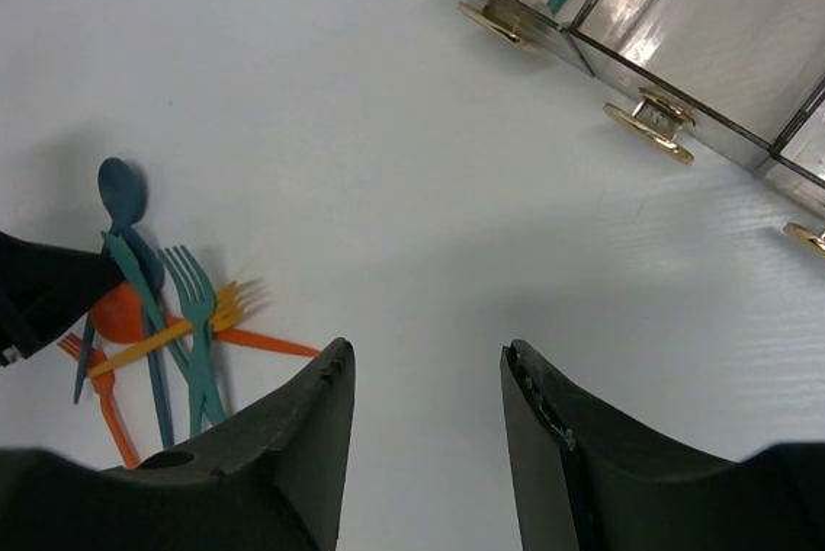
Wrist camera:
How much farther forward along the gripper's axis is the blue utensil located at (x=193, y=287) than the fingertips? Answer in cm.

Roughly 13.7 centimetres ahead of the tips.

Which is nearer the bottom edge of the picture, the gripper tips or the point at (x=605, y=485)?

The point at (x=605, y=485) is closer to the bottom edge than the gripper tips.

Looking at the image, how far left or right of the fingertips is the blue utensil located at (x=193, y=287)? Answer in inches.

Roughly 5.6 inches left.

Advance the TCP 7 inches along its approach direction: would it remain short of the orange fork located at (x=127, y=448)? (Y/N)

N.

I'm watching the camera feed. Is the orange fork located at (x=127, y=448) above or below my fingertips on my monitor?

In the 2D image, the orange fork located at (x=127, y=448) is below the fingertips.

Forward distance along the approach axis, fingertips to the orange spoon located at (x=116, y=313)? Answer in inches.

Estimated 5.7 inches.

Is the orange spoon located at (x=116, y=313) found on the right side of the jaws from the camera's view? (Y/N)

N.

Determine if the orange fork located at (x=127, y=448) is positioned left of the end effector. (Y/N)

Y.

